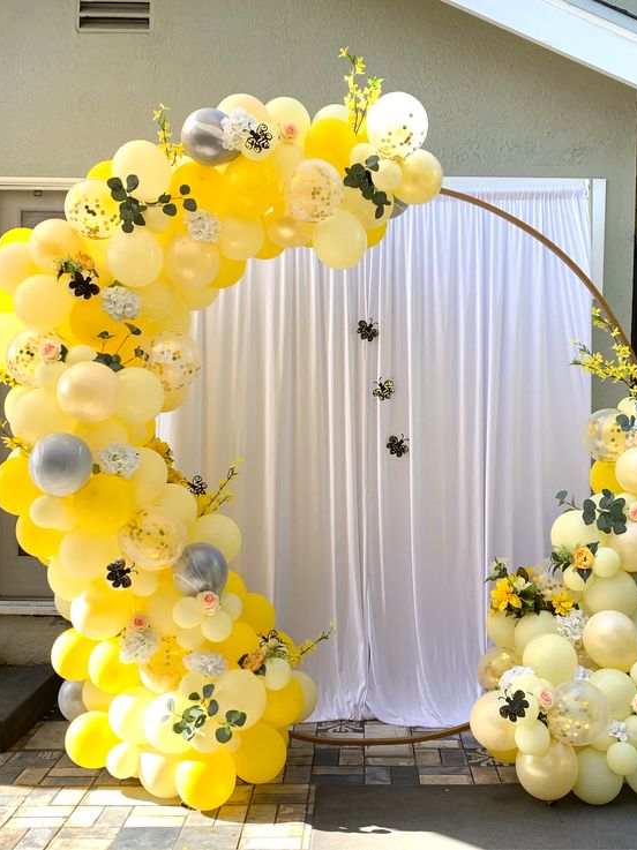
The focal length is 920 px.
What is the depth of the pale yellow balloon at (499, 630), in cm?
369.5
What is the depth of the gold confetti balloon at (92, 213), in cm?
309.0
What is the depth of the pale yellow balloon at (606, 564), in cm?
349.8
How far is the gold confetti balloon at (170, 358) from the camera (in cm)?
323.6
